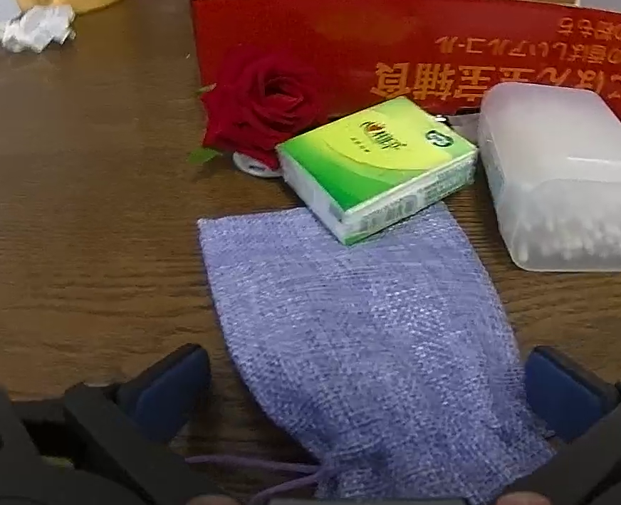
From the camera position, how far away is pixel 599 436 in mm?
72

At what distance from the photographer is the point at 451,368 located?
132 mm

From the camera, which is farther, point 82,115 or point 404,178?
point 82,115

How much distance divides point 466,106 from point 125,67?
0.232 m

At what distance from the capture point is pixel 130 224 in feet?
0.718

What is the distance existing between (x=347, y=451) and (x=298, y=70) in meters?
0.158

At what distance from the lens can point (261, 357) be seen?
0.144 metres

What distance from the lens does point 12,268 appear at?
201 millimetres

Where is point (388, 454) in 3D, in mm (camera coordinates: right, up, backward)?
(17, -47, -116)

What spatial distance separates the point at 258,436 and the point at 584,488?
0.336ft

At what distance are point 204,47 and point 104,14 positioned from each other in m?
0.281

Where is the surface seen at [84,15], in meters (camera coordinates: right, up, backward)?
(-0.225, 0.223, -0.445)

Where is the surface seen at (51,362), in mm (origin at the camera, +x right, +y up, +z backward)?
(-91, -39, -168)

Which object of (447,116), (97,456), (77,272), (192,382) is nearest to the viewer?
(97,456)

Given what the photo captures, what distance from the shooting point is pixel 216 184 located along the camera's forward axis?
23.6cm

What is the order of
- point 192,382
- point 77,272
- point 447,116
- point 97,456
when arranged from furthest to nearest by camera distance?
point 447,116, point 77,272, point 192,382, point 97,456

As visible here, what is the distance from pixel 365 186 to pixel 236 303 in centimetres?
6.4

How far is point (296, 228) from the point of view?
7.84 inches

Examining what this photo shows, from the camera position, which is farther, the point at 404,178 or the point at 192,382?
the point at 404,178

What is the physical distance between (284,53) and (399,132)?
0.245 ft

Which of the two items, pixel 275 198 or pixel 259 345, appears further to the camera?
pixel 275 198

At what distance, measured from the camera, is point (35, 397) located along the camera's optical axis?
0.515 feet

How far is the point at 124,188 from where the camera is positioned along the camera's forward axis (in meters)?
0.238
